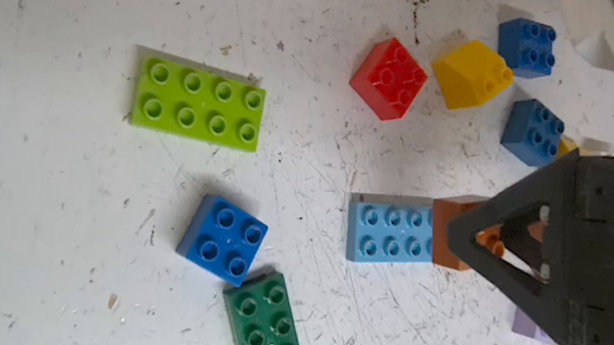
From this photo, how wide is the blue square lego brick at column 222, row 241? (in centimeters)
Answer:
Around 3.5 cm across.
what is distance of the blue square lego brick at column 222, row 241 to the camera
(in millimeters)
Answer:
It's about 278 mm away.
